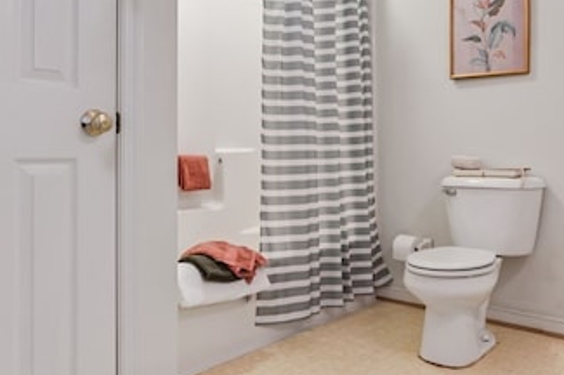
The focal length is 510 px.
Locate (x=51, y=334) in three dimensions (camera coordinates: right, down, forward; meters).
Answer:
(-0.53, 0.34, 1.37)

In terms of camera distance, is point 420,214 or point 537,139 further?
point 420,214

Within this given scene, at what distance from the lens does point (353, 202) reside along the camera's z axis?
8.41 ft

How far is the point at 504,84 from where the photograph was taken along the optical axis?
218cm

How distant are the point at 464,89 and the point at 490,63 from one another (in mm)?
182

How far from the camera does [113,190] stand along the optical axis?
1.44 meters

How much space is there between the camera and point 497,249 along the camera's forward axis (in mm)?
2051

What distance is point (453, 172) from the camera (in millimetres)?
2267

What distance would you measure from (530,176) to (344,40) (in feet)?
3.71

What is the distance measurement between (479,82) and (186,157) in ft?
4.61

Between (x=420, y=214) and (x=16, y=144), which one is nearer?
(x=16, y=144)

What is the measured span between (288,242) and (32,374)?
115 centimetres

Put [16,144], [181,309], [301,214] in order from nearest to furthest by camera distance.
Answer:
[16,144] < [181,309] < [301,214]

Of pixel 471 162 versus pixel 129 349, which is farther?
pixel 471 162

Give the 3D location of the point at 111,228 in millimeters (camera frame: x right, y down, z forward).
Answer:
(-431, 100, 1446)

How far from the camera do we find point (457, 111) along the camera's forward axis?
2.37 meters

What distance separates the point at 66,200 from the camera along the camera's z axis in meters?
1.37

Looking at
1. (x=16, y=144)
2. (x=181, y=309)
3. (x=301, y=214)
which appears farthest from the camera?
(x=301, y=214)

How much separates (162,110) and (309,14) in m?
1.14

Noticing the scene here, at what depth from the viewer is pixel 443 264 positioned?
1.85 meters

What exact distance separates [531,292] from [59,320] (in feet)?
6.04

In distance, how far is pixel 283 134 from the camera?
89.6 inches

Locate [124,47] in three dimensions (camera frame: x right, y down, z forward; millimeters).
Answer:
(-409, -379, 1420)
